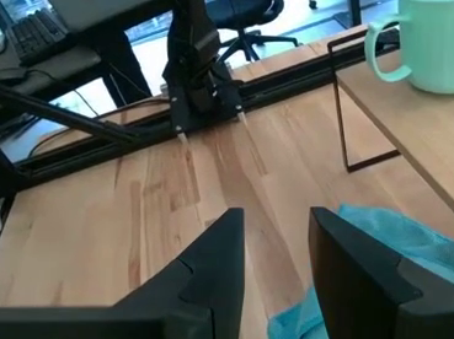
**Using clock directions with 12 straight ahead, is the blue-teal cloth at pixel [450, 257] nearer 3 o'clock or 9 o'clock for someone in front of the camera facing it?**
9 o'clock

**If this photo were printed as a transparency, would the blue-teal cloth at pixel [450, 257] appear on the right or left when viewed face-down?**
left

